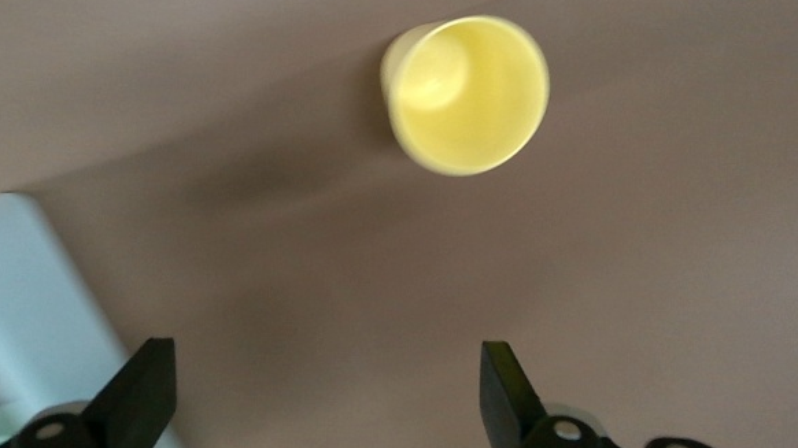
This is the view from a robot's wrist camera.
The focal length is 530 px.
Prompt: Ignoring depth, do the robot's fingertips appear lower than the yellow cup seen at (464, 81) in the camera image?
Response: yes

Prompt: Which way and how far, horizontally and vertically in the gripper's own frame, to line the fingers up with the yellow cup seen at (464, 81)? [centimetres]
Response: right: 7.4 cm, up: 9.0 cm

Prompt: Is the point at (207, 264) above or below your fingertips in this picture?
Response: above

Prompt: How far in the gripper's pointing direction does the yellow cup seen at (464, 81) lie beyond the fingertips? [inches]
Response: roughly 7.1 in

